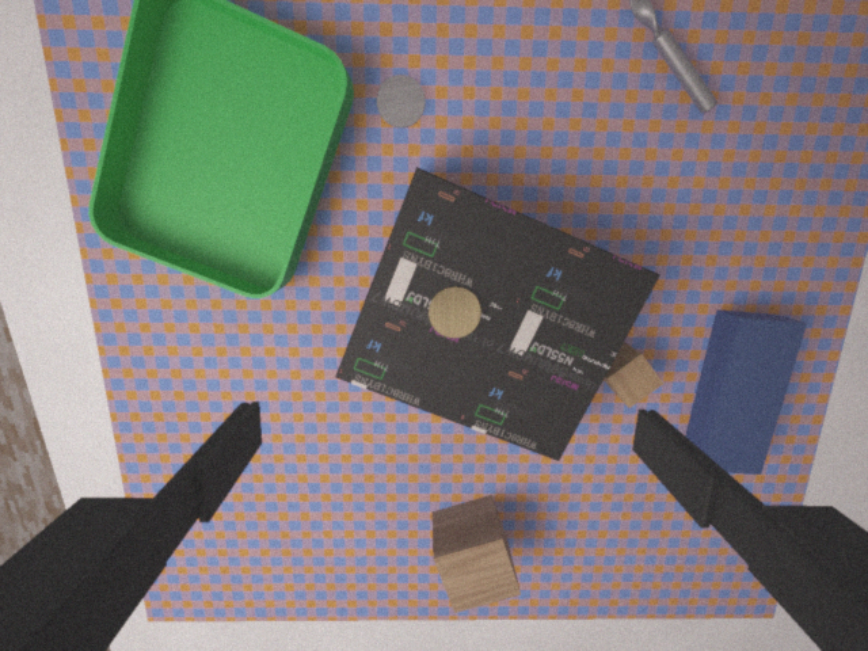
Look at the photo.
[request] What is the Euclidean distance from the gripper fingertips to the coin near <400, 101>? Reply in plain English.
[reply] Measured at the fingertips, my distance to the coin near <400, 101> is 0.178 metres.
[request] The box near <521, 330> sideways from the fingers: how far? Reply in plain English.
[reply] Seen from the wrist camera, the box near <521, 330> is offset from the fingertips by 0.040 metres right.
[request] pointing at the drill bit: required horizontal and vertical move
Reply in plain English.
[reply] In its own frame, the gripper should go toward the drill bit by 0.117 metres right and 0.132 metres up.
